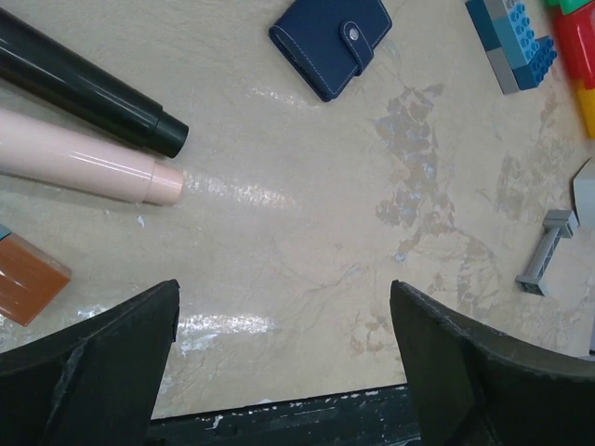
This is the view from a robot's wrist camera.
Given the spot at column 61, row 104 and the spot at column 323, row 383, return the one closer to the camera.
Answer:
the spot at column 61, row 104
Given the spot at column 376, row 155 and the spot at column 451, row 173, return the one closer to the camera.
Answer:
the spot at column 376, row 155
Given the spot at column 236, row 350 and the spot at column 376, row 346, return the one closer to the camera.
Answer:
the spot at column 236, row 350
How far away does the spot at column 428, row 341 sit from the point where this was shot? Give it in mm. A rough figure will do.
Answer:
about 103 millimeters
